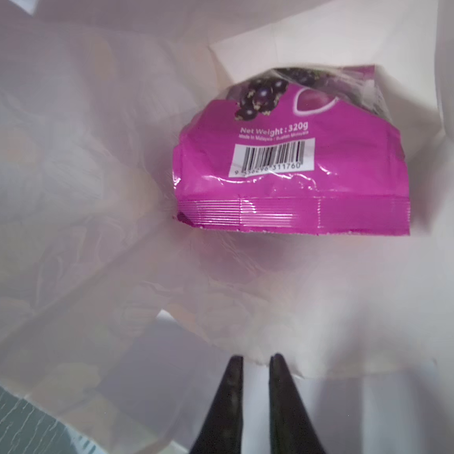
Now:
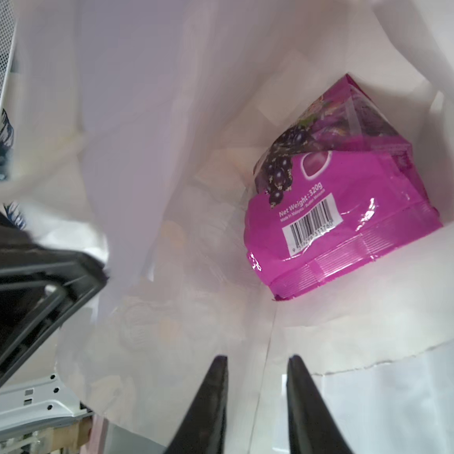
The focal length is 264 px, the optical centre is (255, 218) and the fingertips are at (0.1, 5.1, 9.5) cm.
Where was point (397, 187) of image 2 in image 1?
[391, 168]
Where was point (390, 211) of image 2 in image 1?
[370, 188]
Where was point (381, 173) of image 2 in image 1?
[383, 145]
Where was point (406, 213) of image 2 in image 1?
[384, 200]
